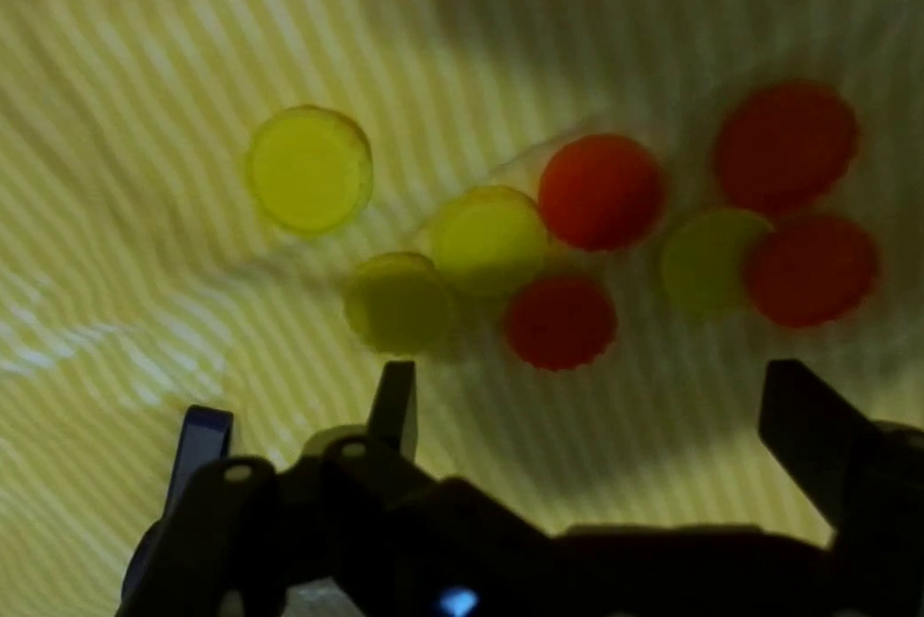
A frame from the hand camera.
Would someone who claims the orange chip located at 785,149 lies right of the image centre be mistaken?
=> no
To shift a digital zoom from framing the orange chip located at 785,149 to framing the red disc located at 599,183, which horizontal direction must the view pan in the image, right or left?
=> left
